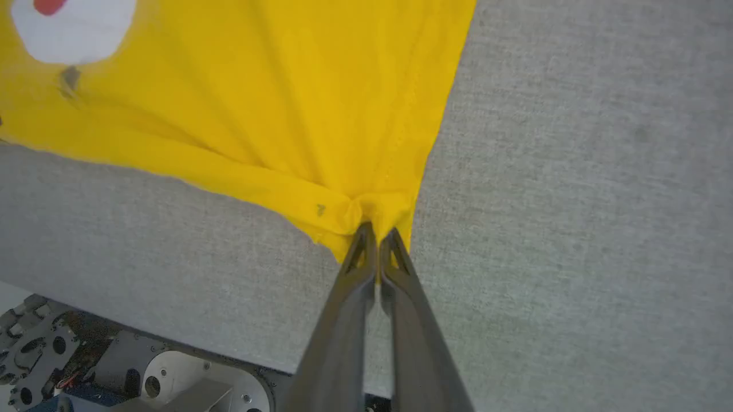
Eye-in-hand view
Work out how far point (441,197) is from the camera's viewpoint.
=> Its depth is about 9.8 cm.
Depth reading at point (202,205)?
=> Point (202,205) sits about 11.3 cm away.
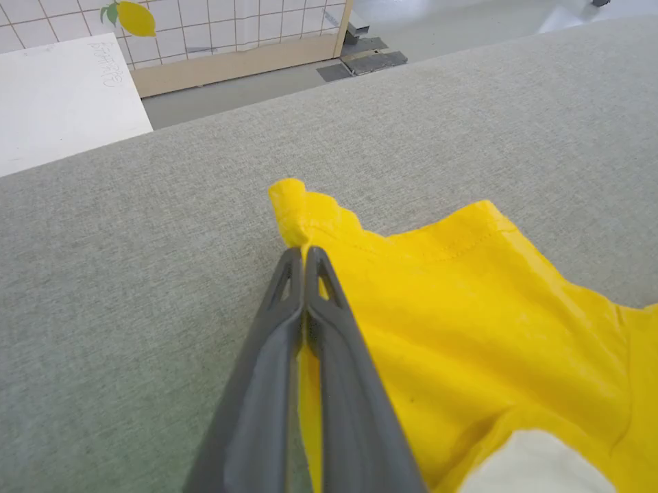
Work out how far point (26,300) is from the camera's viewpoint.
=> Its depth is about 10.6 cm.
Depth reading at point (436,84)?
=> Point (436,84) sits about 21.7 cm away.
